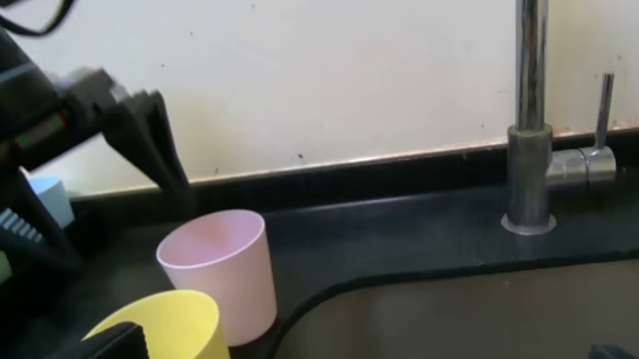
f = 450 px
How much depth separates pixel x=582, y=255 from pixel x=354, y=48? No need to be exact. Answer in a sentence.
Seen from the camera, pixel x=354, y=48 lies further off than pixel x=582, y=255 by about 11 centimeters.
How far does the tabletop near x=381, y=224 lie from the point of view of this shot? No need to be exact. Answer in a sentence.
The tabletop near x=381, y=224 appears at a camera distance of 46 centimeters.
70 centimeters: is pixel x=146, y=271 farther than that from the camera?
Nope.
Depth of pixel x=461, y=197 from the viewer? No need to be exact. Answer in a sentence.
Along the camera's viewing axis, pixel x=461, y=197 is 47 centimeters out.
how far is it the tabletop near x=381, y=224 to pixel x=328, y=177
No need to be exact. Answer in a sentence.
As the crow flies, the tabletop near x=381, y=224 to pixel x=328, y=177 is 8 centimeters.
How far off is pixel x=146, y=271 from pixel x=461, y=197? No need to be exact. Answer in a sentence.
The Euclidean distance from pixel x=461, y=197 to pixel x=146, y=271 measures 34 centimeters.
